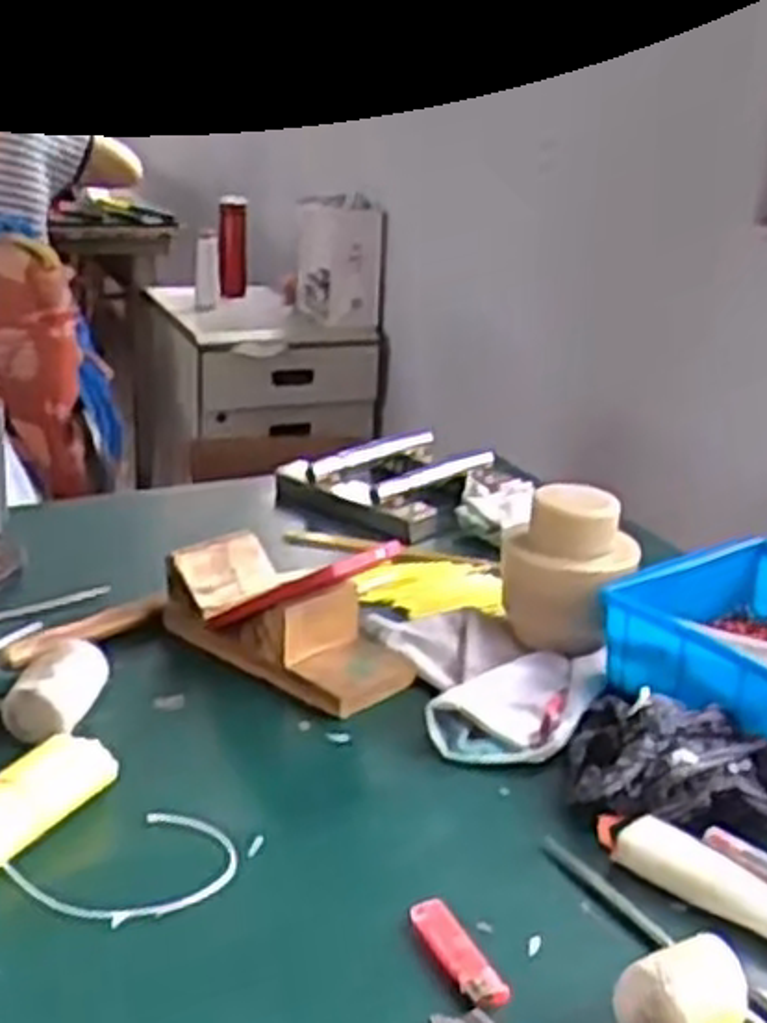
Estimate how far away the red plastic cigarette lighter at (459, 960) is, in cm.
65.4
